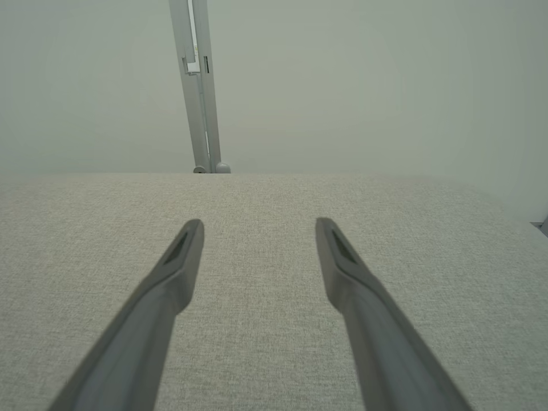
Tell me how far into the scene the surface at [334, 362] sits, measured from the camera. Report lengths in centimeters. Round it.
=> 20 cm
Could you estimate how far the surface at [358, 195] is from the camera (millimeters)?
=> 381 mm
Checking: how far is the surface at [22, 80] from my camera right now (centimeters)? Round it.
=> 49 cm
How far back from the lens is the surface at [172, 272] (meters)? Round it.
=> 0.08 m
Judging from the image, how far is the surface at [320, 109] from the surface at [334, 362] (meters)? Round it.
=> 0.47 m
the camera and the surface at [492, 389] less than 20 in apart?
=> yes
